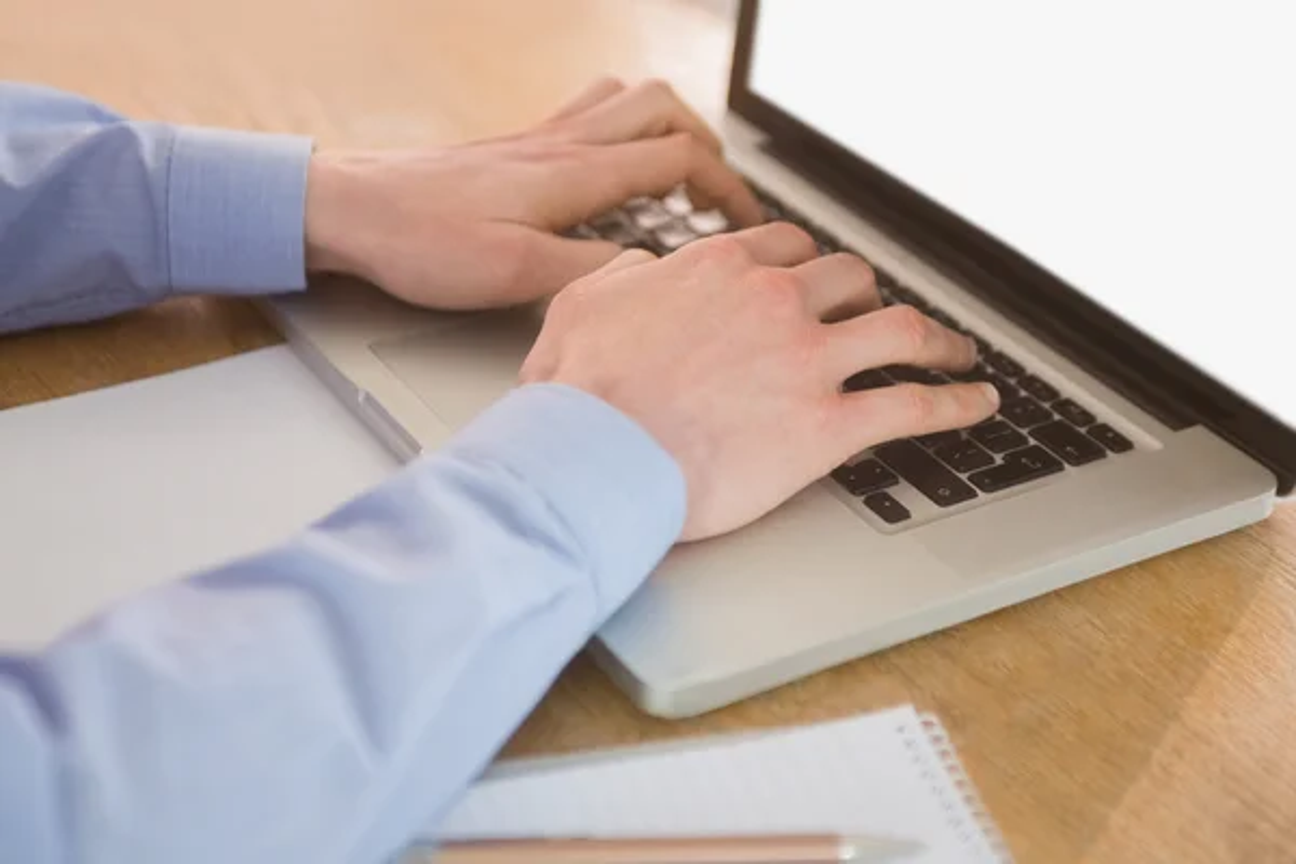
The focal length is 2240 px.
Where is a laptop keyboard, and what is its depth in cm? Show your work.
Location: (921, 459)
Edges: (623, 208), (1081, 467)
Apparent size = sqrt((1081 - 623)^2 + (467 - 208)^2) = 526 px
Real size: about 20.7 cm
Depth = focal length * real size / apparent size = 2240 * 20.7 / 526 = 88.2 cm
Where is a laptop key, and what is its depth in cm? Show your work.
Location: (925, 474)
Edges: (882, 446), (970, 500)
Apparent size = sqrt((970 - 882)^2 + (500 - 446)^2) = 103 px
Real size: about 4.0 cm
Depth = focal length * real size / apparent size = 2240 * 4.0 / 103 = 87.0 cm
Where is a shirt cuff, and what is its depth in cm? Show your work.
Location: (588, 478)
Edges: (504, 398), (664, 554)
Apparent size = sqrt((664 - 504)^2 + (554 - 398)^2) = 223 px
Real size: about 7.7 cm
Depth = focal length * real size / apparent size = 2240 * 7.7 / 223 = 77.3 cm
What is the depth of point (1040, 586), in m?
0.818
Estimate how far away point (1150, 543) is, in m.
0.842
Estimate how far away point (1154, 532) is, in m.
0.841
